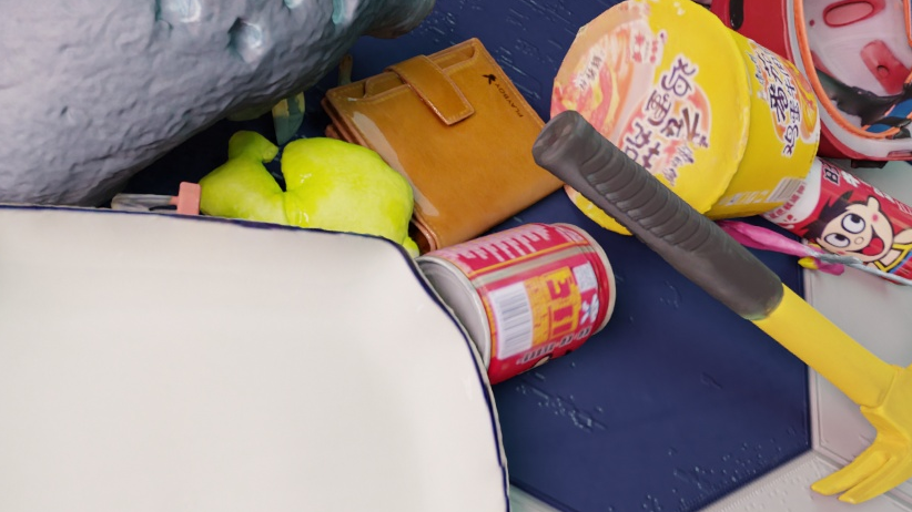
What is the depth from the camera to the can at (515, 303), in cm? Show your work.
Edges: (458, 319), (606, 255)
Actual size across the line of sight: about 7.7 cm
Apparent size = sqrt((606 - 458)^2 + (319 - 255)^2) = 161 px
Focal length: about 1020 px
Distance = focal length * actual size / apparent size = 1020 * 7.7 / 161 = 48.8 cm
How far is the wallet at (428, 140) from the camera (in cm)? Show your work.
Edges: (397, 63), (493, 227)
Actual size across the line of sight: about 10.6 cm
Apparent size = sqrt((493 - 397)^2 + (227 - 63)^2) = 190 px
Distance = focal length * actual size / apparent size = 1020 * 10.6 / 190 = 56.9 cm
